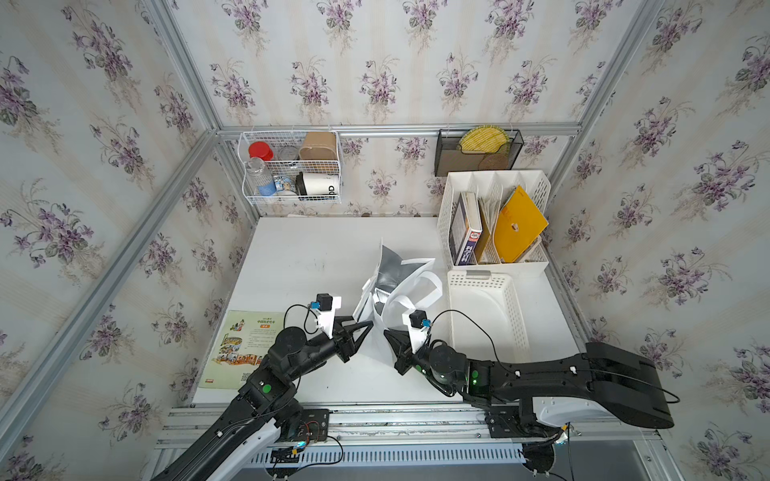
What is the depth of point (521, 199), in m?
0.960
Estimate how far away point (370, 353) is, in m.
0.842
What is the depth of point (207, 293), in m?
0.944
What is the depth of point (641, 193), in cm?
80.2
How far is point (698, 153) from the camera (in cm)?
66.1
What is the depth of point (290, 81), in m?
0.870
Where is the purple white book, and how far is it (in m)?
(464, 236), 0.890 m
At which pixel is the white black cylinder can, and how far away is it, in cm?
(315, 183), 95.1 cm
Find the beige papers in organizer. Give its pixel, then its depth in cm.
(490, 208), 93.0 cm
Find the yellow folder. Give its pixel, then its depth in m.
(519, 223), 0.988 m
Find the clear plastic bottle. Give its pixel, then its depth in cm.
(260, 180), 92.8 cm
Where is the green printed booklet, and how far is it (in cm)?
(244, 338), 89.6 cm
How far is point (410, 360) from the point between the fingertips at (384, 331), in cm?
10.4
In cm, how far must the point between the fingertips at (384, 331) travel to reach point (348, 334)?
13.2
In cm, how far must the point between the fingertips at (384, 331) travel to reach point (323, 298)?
19.7
